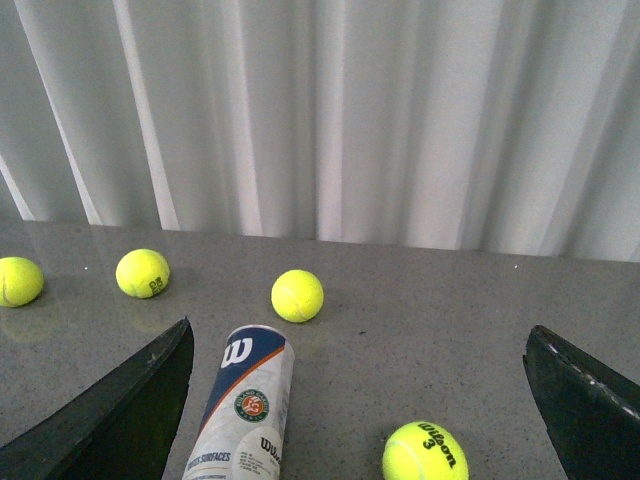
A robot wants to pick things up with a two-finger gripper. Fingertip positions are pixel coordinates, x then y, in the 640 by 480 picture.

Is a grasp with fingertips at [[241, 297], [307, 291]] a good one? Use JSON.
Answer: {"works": false, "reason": "finger_hits_object"}

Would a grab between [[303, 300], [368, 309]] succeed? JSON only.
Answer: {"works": false, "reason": "finger_hits_object"}

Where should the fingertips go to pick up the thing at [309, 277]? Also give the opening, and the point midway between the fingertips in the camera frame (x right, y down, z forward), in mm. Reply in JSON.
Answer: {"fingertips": [[268, 296], [326, 300]], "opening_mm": 77, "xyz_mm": [-30, 71, 528]}

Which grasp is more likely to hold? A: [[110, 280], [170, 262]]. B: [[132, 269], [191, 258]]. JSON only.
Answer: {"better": "A", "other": "finger_hits_object"}

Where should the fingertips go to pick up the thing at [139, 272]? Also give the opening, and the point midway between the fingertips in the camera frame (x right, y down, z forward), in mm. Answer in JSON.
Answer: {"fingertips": [[111, 284], [173, 264]], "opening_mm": 87, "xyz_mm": [-256, 42, 574]}

